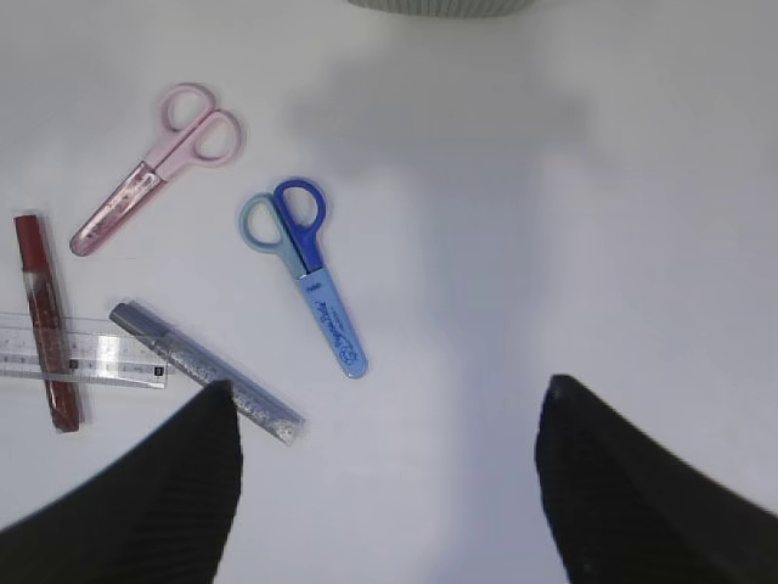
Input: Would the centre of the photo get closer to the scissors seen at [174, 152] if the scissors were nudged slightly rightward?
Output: yes
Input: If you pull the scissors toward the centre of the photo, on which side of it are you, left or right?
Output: right
